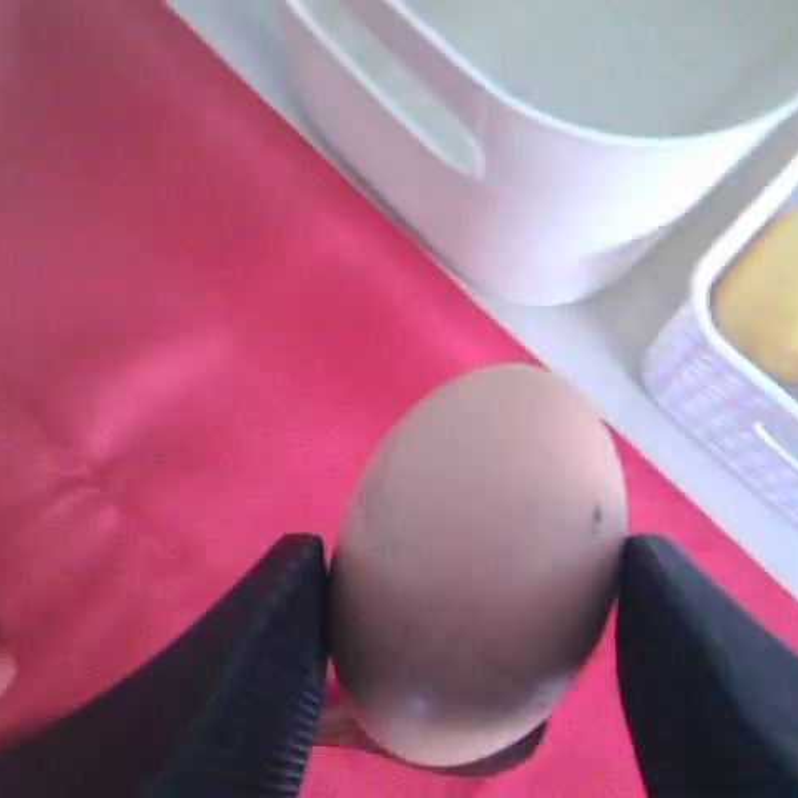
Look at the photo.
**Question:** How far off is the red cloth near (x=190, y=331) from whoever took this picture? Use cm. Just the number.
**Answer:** 29.5

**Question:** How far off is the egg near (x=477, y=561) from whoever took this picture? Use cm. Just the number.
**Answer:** 10.1

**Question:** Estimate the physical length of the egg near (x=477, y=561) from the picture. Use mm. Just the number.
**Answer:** 56

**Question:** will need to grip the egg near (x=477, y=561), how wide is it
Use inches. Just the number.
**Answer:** 1.5

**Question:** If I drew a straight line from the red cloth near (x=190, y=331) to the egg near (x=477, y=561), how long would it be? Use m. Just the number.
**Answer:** 0.221

